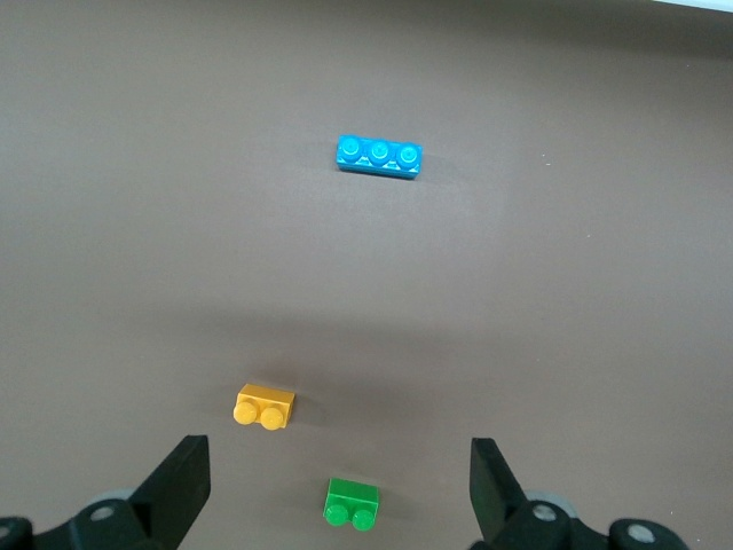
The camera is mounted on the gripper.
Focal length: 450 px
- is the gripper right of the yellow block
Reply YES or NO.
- YES
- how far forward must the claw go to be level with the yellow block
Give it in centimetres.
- 34.2 cm
